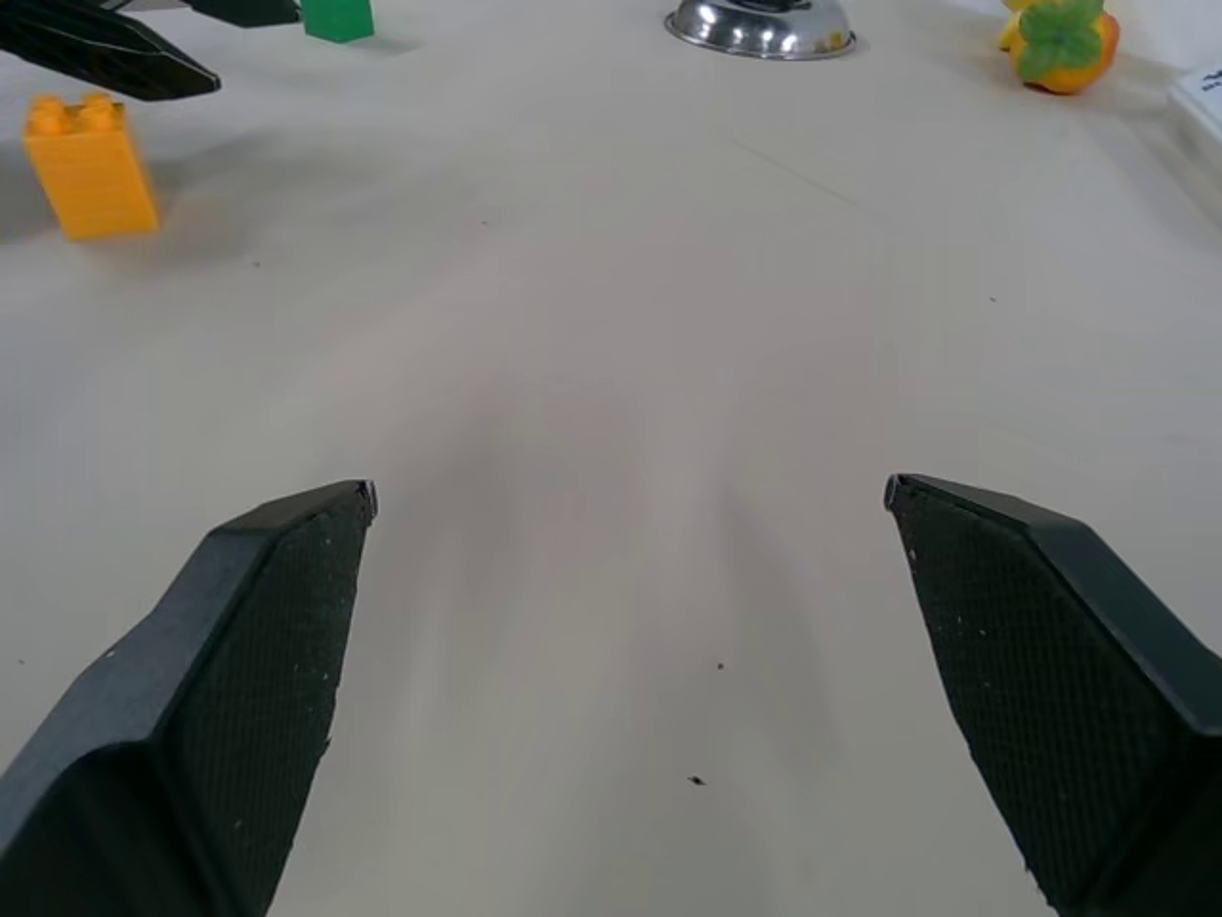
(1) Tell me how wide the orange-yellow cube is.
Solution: 3.3 cm
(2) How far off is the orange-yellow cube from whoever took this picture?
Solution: 25.4 cm
